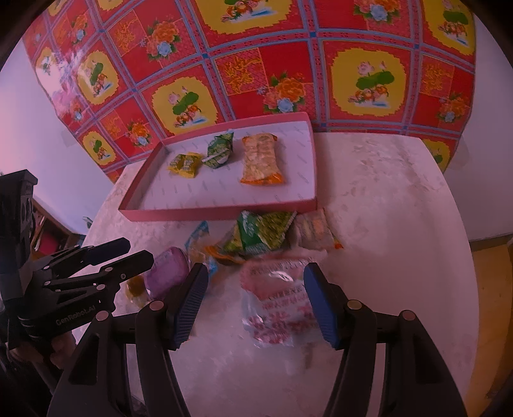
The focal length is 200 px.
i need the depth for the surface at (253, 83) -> about 0.236 m
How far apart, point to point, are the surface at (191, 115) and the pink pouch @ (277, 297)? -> about 0.306 m
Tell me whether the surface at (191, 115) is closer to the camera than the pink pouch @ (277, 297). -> nope
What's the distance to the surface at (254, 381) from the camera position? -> about 0.121 m
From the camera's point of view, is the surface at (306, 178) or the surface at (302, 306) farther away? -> the surface at (306, 178)
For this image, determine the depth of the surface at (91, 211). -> about 0.733 m
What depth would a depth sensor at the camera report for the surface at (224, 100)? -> about 0.265 m
